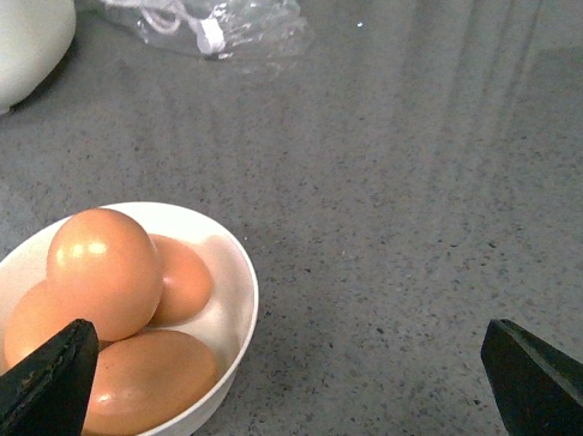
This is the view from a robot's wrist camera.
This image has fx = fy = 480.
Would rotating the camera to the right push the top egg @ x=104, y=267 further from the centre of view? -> yes
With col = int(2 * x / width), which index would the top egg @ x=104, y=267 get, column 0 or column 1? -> column 0
